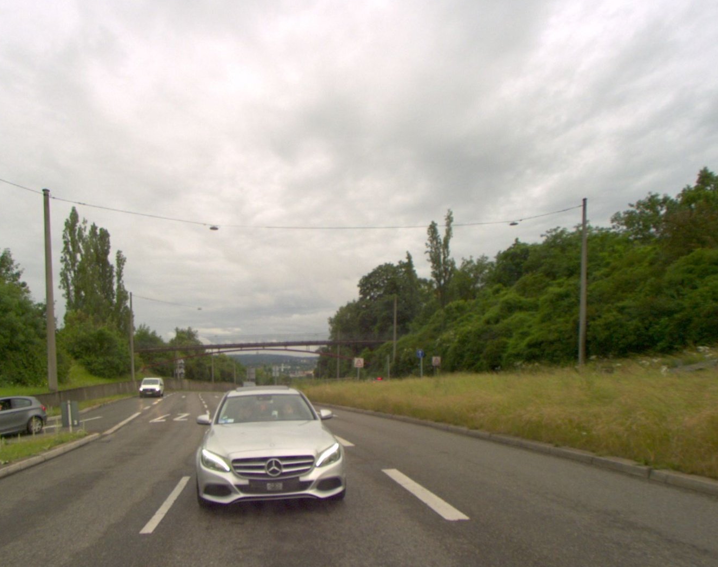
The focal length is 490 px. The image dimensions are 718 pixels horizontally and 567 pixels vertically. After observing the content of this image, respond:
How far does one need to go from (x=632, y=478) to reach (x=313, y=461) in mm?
4850

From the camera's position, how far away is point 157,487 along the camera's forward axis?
6.94 meters

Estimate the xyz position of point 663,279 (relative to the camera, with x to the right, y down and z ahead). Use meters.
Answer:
(19.52, 0.22, 36.77)

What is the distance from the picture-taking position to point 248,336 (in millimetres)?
76724

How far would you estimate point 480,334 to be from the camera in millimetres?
48599

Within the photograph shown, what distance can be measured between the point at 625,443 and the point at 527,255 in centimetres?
7075

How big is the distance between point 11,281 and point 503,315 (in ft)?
139

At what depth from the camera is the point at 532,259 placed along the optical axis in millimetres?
70075

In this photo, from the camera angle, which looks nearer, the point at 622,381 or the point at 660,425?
the point at 660,425

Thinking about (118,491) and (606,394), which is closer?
(118,491)

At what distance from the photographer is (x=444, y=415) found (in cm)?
1466

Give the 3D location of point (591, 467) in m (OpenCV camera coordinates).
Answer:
(3.64, 2.98, 8.12)

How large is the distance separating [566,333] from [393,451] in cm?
3065

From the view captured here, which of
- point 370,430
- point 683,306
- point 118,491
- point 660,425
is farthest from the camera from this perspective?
point 683,306

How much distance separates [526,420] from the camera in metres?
10.5

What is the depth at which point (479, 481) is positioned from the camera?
7523 mm

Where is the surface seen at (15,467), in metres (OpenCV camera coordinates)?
(-6.53, 3.41, 7.97)

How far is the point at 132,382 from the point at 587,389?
4909cm

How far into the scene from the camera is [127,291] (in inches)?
2678

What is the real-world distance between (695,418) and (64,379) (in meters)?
33.6

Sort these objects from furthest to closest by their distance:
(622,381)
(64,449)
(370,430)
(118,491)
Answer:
(370,430)
(622,381)
(64,449)
(118,491)

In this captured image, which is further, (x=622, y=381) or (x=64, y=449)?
(x=622, y=381)

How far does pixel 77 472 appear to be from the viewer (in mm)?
8243
